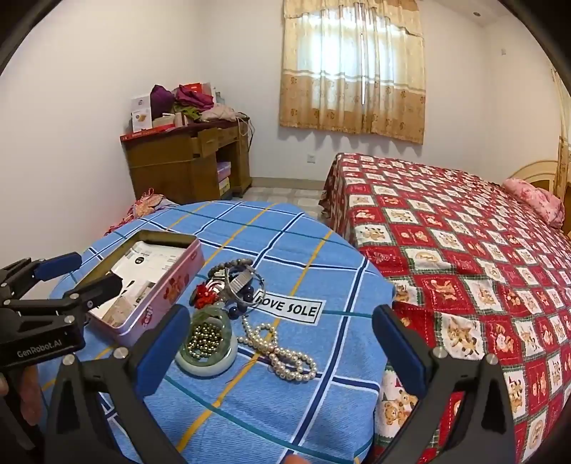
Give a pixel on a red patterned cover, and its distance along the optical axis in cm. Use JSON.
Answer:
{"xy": [464, 250], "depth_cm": 35.6}

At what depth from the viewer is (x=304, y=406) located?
149 millimetres

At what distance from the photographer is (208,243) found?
39.3 centimetres

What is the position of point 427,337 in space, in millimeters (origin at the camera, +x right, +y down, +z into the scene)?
(187, 118, 209)

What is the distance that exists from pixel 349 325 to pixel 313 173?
2230 millimetres

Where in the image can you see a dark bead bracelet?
(232, 264)

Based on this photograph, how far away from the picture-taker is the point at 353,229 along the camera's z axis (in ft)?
1.609

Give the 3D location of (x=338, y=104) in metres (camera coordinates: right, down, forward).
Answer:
(0.565, -1.325, 1.731)

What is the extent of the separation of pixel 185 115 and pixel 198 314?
152.4 centimetres

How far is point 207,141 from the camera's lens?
1208 millimetres

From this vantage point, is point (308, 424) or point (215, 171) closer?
point (308, 424)

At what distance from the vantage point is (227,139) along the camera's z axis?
5.416 feet

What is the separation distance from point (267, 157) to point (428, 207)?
1976mm

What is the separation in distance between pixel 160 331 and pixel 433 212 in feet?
2.223

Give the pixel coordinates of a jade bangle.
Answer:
[207, 362]

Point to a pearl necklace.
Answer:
(285,353)

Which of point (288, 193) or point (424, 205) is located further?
point (288, 193)

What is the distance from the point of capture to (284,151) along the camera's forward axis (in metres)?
2.172

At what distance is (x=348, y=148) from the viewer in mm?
2026

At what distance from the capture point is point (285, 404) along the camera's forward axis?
153 millimetres

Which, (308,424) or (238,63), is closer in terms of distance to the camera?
(308,424)

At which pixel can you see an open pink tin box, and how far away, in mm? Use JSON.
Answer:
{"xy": [167, 296], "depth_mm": 256}
